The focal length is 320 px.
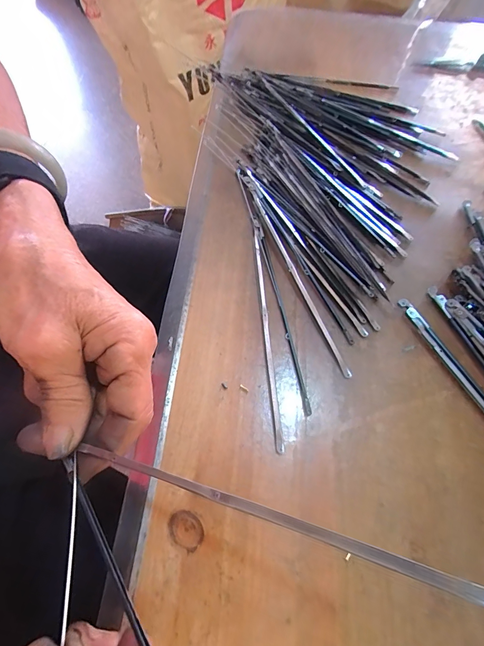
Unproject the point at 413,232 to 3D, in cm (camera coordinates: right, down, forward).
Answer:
(14.9, -7.8, 28.0)

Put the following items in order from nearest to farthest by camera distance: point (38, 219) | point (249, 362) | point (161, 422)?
point (38, 219)
point (161, 422)
point (249, 362)

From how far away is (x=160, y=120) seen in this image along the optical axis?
791 millimetres

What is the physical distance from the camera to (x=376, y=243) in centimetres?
27.0

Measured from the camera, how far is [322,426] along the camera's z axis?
20.5 cm

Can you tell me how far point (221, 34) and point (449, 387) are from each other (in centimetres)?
76.3

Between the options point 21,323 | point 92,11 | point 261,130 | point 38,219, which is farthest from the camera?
point 92,11

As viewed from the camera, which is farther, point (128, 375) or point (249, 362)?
point (249, 362)

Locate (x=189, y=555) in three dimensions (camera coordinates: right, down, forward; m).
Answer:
(-0.028, 0.125, 0.173)

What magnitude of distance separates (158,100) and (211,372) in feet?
2.512

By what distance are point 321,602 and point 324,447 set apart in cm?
7.5

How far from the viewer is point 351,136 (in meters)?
0.326

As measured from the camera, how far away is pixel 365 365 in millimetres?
225

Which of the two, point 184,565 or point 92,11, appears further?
point 92,11

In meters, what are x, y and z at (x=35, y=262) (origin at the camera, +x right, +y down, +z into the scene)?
(-0.098, -0.028, 0.153)

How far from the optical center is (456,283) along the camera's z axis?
0.255 m

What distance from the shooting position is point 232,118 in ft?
1.099

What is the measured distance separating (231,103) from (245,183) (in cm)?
11.8

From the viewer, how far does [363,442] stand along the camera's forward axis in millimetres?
201

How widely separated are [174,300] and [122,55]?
2.395 ft

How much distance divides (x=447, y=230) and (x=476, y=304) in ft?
0.269

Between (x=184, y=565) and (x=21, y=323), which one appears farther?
(x=184, y=565)

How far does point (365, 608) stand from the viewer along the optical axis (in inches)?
6.49
